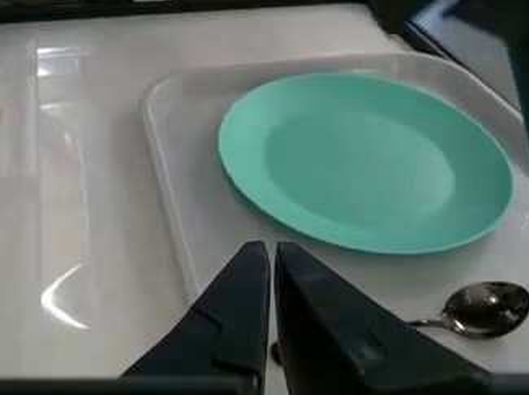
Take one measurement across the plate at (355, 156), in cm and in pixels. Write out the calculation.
True span ≈ 23.9 cm
Edges: (223, 119), (506, 206)
Span in the image = sqrt((506 - 223)^2 + (206 - 119)^2) = 296 px
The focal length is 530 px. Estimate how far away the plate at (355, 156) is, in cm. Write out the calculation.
Distance from the camera = focal length * true span / span in the image = 530 * 23.9 / 296 = 42.8 cm
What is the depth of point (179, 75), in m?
0.52
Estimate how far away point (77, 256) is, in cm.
36.9
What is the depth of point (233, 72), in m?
0.54
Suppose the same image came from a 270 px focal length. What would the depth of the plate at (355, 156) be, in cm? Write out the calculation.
Distance from the camera = focal length * true span / span in the image = 270 * 23.9 / 296 = 21.8 cm
